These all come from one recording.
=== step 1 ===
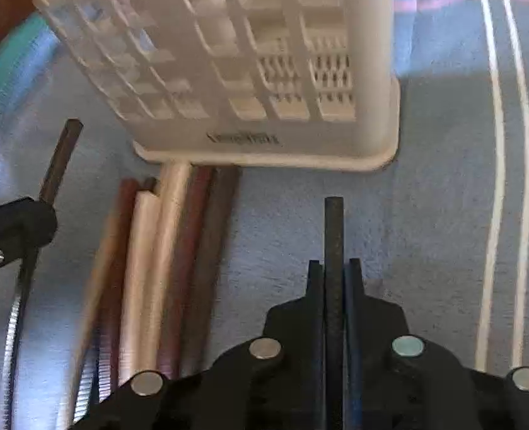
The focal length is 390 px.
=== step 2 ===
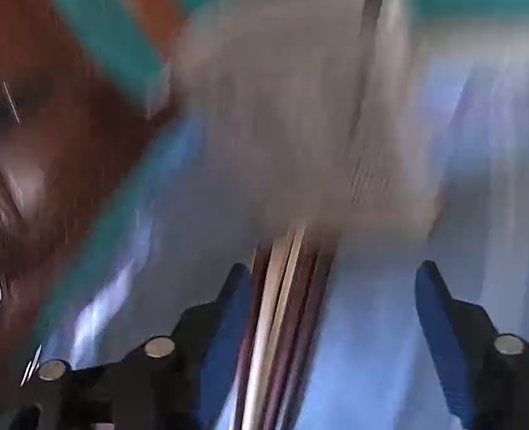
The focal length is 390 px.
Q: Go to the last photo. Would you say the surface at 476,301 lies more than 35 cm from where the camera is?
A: no
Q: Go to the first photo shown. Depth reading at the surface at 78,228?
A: Somewhere near 20 cm.
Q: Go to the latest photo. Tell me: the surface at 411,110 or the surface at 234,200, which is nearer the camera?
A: The surface at 411,110 is nearer.
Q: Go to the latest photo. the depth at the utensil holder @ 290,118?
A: I'd estimate 22 cm.
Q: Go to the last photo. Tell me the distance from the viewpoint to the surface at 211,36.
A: Looks like 19 cm.
